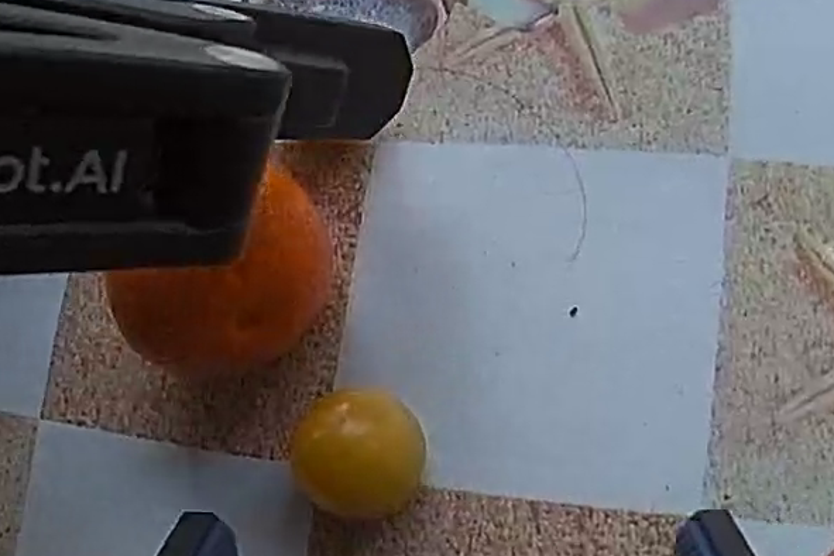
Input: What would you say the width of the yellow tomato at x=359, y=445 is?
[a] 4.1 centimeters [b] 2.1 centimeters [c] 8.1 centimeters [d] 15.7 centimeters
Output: [b] 2.1 centimeters
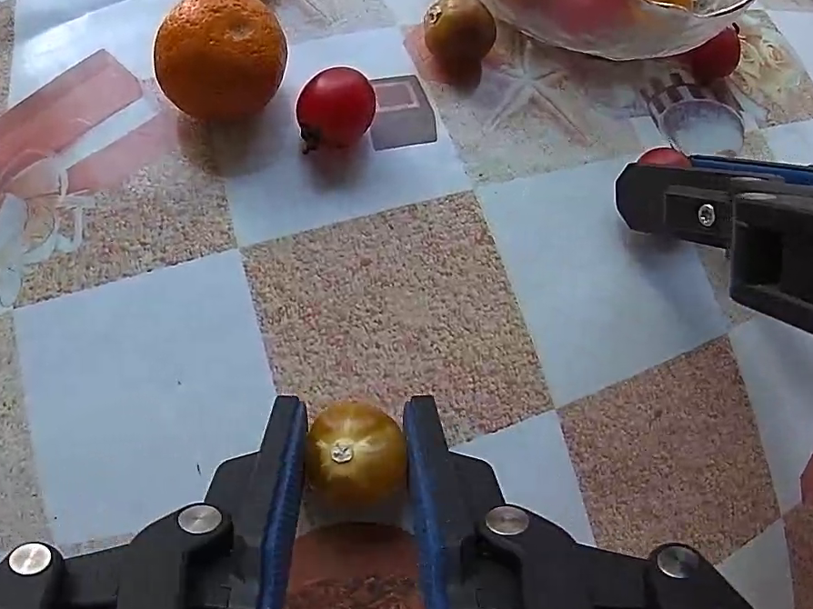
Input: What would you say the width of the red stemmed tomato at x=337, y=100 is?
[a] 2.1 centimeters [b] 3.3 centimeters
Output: [a] 2.1 centimeters
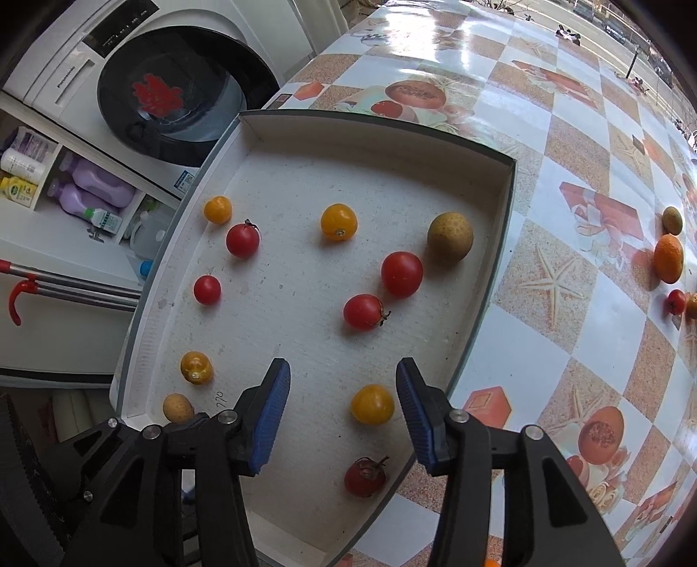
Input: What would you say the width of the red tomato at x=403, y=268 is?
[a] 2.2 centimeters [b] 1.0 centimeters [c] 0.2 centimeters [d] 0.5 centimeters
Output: [a] 2.2 centimeters
